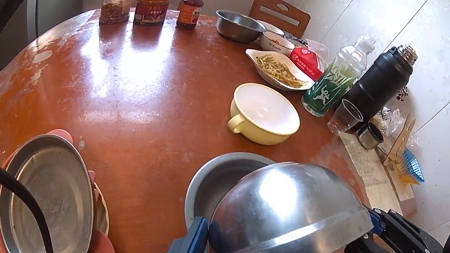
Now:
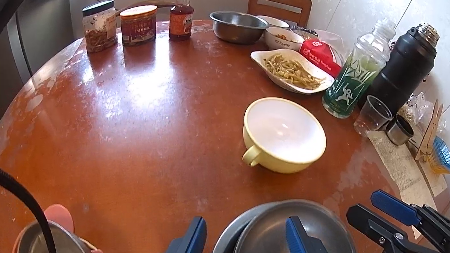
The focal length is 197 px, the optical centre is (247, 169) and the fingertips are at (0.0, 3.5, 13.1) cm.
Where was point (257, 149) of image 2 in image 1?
[242, 117]
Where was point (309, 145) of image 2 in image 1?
[285, 125]
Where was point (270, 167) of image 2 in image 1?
[250, 137]
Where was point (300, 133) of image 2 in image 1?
[279, 118]
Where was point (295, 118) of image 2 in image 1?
[276, 104]
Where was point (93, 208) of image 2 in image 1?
[88, 146]
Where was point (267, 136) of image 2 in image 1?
[250, 113]
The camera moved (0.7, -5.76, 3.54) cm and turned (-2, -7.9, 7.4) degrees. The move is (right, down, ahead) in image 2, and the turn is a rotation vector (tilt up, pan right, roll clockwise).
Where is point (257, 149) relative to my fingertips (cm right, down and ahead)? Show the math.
Match in image 1: (242, 117)
Lens distortion: small
Corrected for the turn = (242, 117) rotated by (2, 7.9, -7.4) degrees = (262, 109)
Parallax in y = 109 - 149 = -40 px
Pixels from centre = 109 - 169 = -60 px
Depth = (focal length × move down - pixels from centre × move ahead) / parallax = (197 × (-5.76) - (-60) × 3.54) / (-40) = (-1134.72 - (-212.4)) / (-40) = -922.32 / (-40) = 23.1 cm
Right of the camera = (x - centre x) × depth / focal length = (257 - 247) × 23.1 / 197 = 1.2 cm
Down from the camera = (y - centre y) × depth / focal length = (149 - 169) × 23.1 / 197 = -2.3 cm
From the fingertips = (right, down, depth) - fingertips = (1.2, -2.3, 23.1) - (0.0, 3.5, 13.1) = (1.2, -5.8, 10.0) cm
Between the fingers? no
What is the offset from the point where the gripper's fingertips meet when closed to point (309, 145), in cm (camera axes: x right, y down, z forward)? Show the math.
Match in image 1: (285, 125)
Lens distortion: small
Corrected for the turn = (285, 125) rotated by (2, 7.9, -7.4) degrees = (308, 109)
Parallax in y = 109 - 145 = -36 px
Pixels from centre = 109 - 169 = -60 px
Depth = (focal length × move down - pixels from centre × move ahead) / parallax = (197 × (-5.76) - (-60) × 3.54) / (-36) = (-1134.72 - (-212.4)) / (-36) = -922.32 / (-36) = 25.6 cm
Right of the camera ≈ 8.4 cm
Down from the camera ≈ -3.3 cm
From the fingertips = (right, down, depth) - fingertips = (8.4, -3.3, 25.6) - (0.0, 3.5, 13.1) = (8.4, -6.8, 12.5) cm
Between the fingers? no
